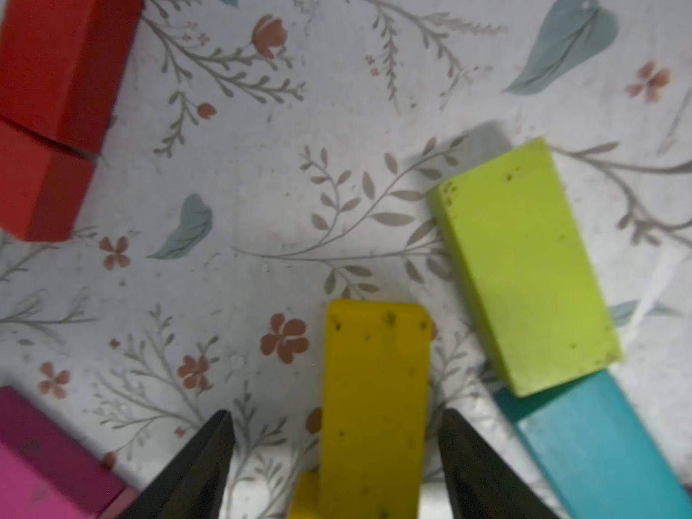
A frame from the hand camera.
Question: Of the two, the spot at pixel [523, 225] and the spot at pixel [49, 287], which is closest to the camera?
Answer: The spot at pixel [523, 225]

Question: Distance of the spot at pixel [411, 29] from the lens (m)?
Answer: Roughly 0.090 m

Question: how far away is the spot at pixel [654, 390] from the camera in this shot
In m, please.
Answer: Roughly 0.095 m

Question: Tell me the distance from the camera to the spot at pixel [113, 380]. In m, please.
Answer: Roughly 0.104 m

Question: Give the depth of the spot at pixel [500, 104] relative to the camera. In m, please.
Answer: Roughly 0.091 m

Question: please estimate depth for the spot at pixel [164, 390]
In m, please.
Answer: Roughly 0.104 m

